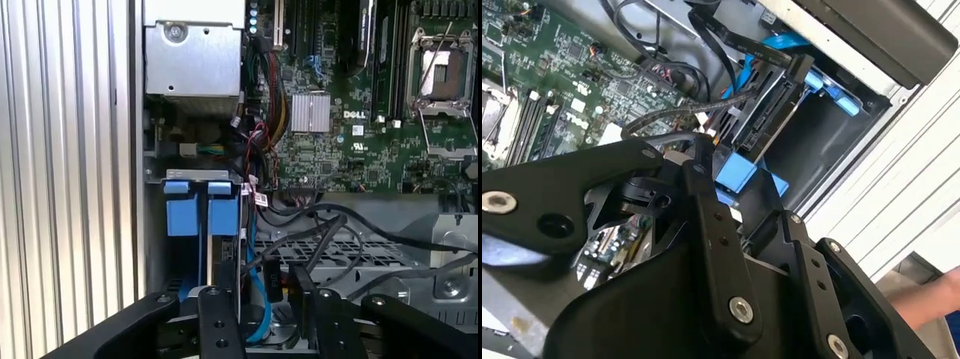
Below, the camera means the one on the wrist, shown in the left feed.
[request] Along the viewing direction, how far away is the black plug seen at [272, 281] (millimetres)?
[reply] 163 millimetres.
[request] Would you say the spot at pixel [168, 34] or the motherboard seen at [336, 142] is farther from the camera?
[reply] The motherboard seen at [336, 142].
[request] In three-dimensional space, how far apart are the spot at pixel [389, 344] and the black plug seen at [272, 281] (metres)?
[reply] 0.069 metres.
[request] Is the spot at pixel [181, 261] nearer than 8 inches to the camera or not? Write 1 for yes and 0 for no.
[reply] 0
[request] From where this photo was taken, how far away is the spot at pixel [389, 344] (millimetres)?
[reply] 103 millimetres.
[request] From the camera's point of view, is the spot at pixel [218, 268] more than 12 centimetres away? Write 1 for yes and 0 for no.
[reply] 1
